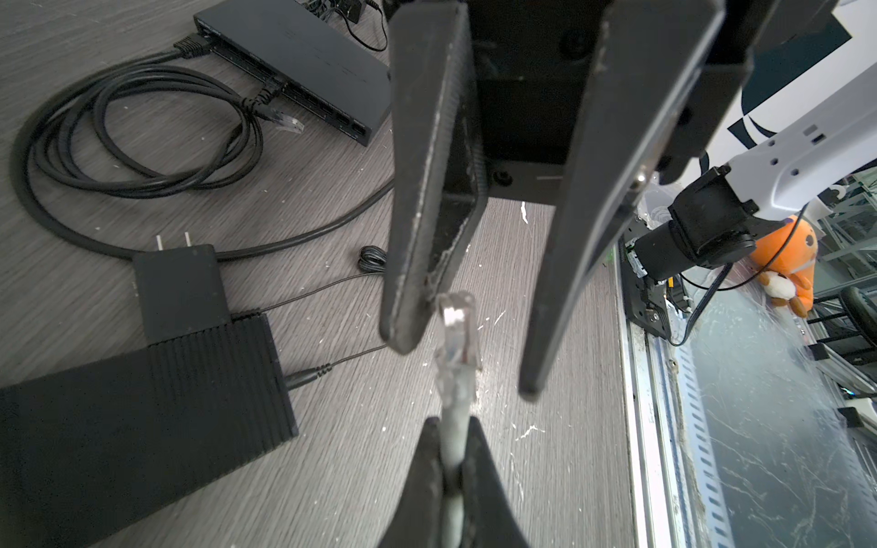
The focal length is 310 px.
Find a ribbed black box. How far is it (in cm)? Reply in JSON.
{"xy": [120, 432], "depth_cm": 13.2}
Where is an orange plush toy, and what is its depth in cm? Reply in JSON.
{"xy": [793, 267], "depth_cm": 61.0}
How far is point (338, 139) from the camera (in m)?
0.297
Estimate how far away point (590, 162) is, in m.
0.060
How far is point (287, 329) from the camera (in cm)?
20.3
